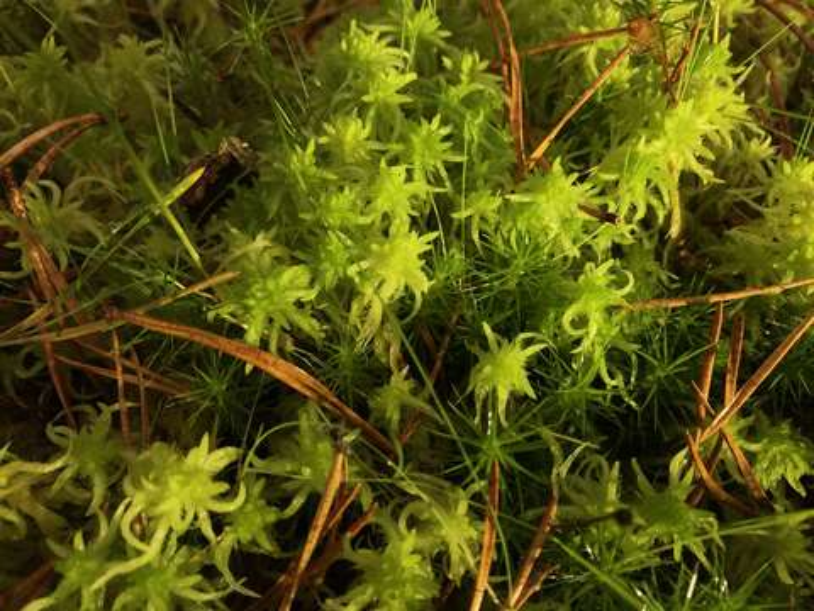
Query: What's the depth to the brown pine needle at pixel (265, 365), in inches? Use a full sentence.
Result: The image puts the brown pine needle at pixel (265, 365) at a depth of 7.1 inches.
